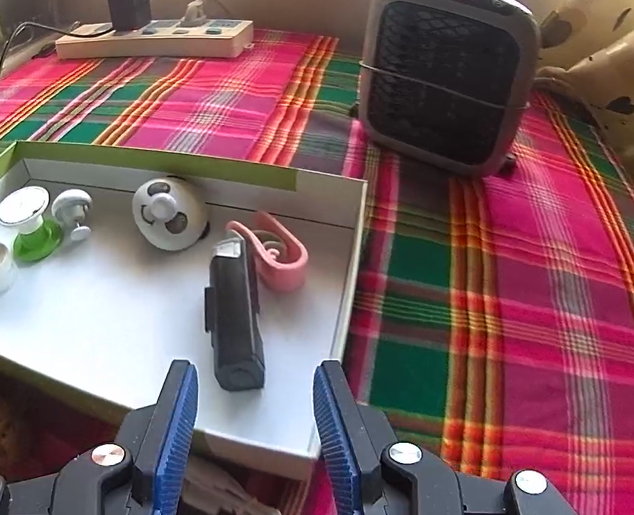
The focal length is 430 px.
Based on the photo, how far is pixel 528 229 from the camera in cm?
26.9

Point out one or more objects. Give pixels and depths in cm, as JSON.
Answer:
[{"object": "black case", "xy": [234, 318], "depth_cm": 16.8}]

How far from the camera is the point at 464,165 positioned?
283 mm

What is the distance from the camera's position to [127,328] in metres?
0.19

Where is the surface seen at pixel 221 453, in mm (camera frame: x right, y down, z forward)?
(-32, 71, 140)

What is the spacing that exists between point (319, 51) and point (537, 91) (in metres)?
0.28

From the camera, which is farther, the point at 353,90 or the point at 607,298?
the point at 353,90

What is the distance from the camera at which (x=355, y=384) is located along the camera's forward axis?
18.3 cm

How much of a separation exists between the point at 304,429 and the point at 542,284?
17.0cm

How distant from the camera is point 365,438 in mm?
84

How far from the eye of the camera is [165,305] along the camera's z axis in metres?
0.20

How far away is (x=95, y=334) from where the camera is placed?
0.601 feet

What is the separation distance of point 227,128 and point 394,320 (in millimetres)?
202

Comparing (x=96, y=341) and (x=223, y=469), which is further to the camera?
(x=96, y=341)

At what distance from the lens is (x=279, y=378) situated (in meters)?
0.18

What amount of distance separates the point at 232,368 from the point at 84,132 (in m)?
0.26

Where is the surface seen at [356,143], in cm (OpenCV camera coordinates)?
(3.1, -8.5, 31.4)

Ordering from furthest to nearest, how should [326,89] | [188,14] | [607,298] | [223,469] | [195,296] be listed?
[188,14], [326,89], [607,298], [195,296], [223,469]
